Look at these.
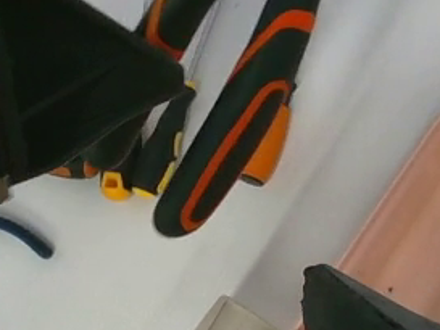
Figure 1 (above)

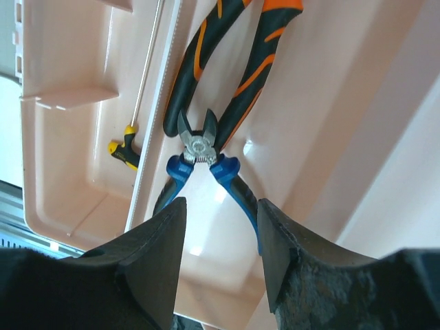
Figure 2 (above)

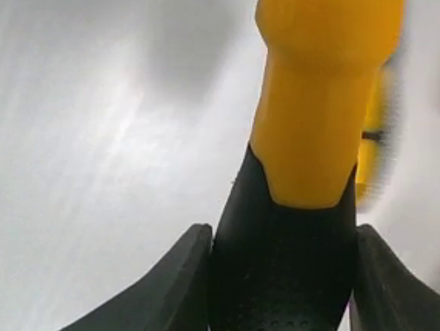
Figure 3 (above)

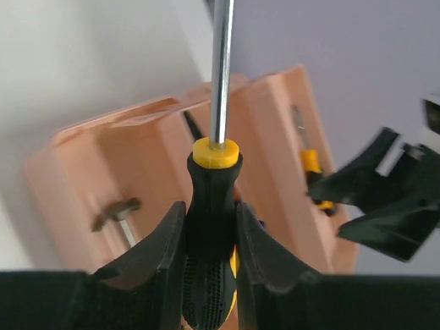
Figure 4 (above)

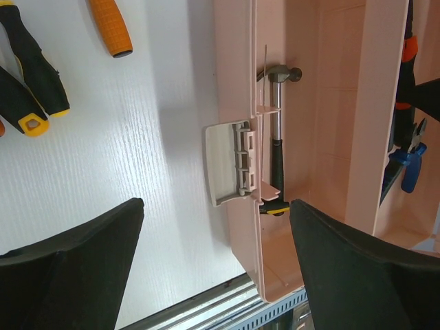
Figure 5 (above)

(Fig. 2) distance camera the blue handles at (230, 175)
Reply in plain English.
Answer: I'd estimate 198 mm.
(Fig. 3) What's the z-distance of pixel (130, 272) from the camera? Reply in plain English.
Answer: Maybe 251 mm.
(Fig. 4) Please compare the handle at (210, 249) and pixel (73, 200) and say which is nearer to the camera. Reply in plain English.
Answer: The handle at (210, 249) is closer.
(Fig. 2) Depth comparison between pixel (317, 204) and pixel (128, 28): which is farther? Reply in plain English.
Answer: I'd go with pixel (128, 28).
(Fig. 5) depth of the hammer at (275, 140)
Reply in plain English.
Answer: Approximately 418 mm.
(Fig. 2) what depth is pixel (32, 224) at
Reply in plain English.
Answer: The depth is 313 mm.
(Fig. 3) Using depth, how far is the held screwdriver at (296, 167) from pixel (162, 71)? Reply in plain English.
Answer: approx 110 mm
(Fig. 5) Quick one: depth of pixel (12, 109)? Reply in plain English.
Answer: Looks like 239 mm.
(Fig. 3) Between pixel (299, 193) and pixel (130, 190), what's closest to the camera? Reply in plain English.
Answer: Going with pixel (299, 193).
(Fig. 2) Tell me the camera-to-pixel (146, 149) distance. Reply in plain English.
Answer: Depth: 190 mm.
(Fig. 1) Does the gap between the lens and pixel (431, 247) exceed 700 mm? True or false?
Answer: False
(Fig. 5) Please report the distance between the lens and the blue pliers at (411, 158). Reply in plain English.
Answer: 348 mm from the camera.
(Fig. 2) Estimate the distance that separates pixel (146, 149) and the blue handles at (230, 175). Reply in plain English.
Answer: Looks like 63 mm.
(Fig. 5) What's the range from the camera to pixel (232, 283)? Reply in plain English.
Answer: 479 mm.
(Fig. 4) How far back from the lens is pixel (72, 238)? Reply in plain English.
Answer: Looks like 356 mm.
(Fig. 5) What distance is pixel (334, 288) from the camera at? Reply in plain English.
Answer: 91 mm, roughly.
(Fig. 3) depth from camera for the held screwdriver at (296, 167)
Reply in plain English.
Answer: The camera is 111 mm from the held screwdriver at (296, 167).
